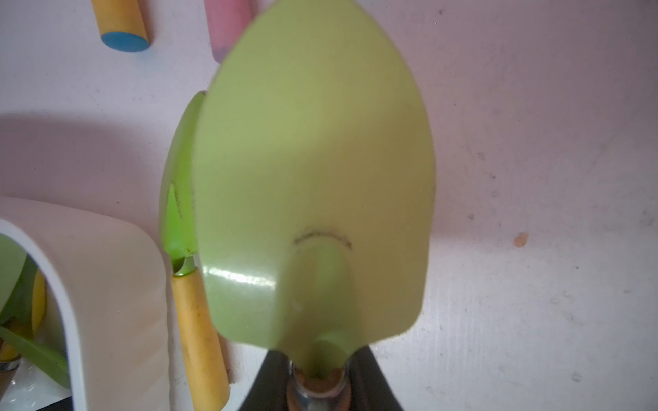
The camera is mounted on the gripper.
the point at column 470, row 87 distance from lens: 12 cm.
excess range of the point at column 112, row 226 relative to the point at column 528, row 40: 5 cm.
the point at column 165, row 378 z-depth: 19 cm.
